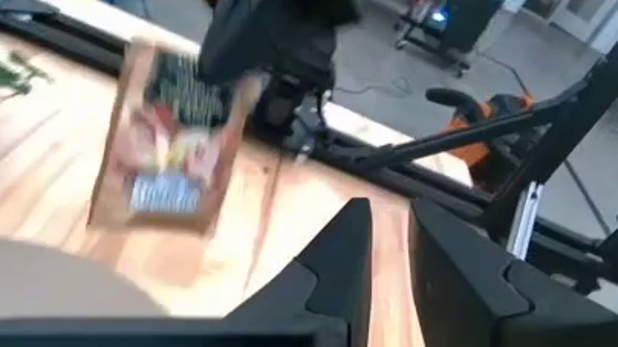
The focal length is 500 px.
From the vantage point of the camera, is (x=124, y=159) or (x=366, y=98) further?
(x=366, y=98)

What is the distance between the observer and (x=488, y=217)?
2.390ft

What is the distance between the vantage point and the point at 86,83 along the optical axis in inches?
24.34

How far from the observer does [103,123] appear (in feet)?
1.903

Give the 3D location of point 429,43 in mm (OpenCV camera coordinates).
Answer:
(969, -1046, 3862)

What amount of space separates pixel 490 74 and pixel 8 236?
4.290m

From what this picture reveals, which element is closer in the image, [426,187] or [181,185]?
[181,185]

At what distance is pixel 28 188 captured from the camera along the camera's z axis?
18.61 inches

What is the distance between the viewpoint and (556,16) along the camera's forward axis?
4655mm

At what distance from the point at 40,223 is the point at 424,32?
372.3 cm

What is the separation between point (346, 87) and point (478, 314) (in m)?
2.892

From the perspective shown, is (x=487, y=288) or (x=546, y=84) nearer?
(x=487, y=288)

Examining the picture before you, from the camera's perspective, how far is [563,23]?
468.1 cm

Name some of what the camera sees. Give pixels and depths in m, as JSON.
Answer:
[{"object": "tea sachet", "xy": [167, 145], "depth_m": 0.211}]

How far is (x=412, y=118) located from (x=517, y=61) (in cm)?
190.3

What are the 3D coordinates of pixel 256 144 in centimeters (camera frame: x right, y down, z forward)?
(-6.9, -4.0, 66.9)

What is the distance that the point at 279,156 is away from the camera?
0.669 m

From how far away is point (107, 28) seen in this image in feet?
2.350
